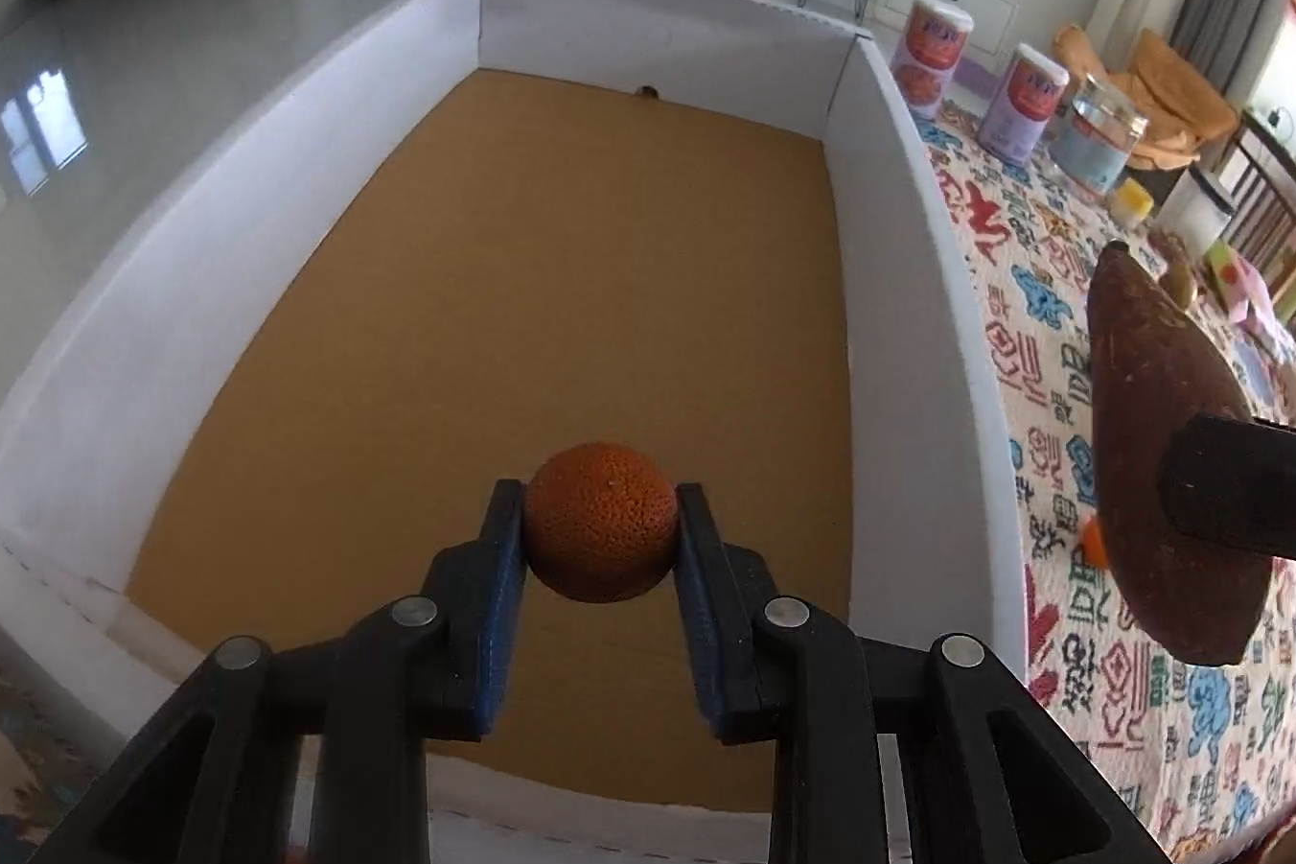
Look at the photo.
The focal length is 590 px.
Work out which of the small bumpy orange fruit and the white-walled box is closer to the camera.
small bumpy orange fruit

Please work out how wide the small bumpy orange fruit is. In cm, please. Leave out the unit.
2.8

Based on this photo, what's the distance between the small bumpy orange fruit at (x=600, y=524) and the white-walled box at (x=938, y=327) in cm? Leave out the unit.
15.8

